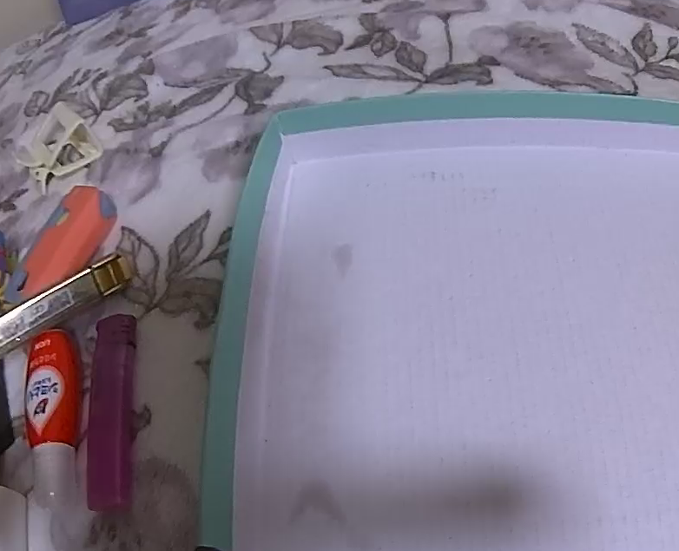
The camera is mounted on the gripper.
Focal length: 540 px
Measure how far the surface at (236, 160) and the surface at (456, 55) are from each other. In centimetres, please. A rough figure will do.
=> about 14 cm
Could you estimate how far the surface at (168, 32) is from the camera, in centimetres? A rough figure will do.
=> about 39 cm
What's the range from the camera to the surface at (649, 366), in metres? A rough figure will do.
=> about 0.16 m
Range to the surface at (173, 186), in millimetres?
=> about 269 mm
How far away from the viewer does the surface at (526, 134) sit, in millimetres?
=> about 232 mm
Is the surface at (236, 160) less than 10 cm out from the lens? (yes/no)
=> no
